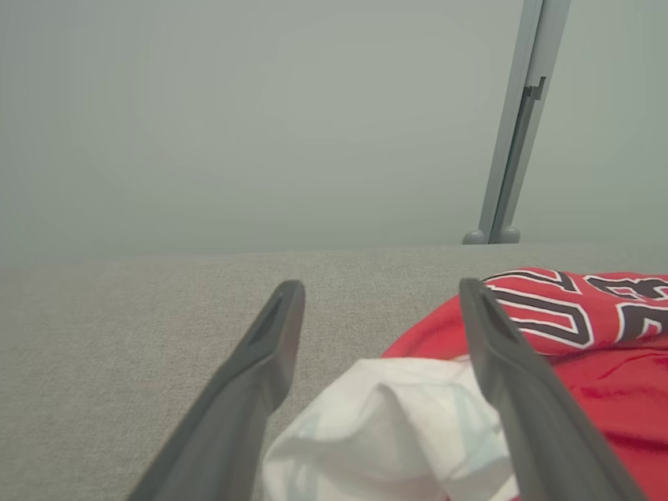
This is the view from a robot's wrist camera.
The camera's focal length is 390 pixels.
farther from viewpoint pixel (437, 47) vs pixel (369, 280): pixel (437, 47)
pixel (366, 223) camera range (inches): 26.4
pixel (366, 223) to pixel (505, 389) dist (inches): 23.8
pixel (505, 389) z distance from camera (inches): 2.8
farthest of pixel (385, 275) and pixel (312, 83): pixel (312, 83)
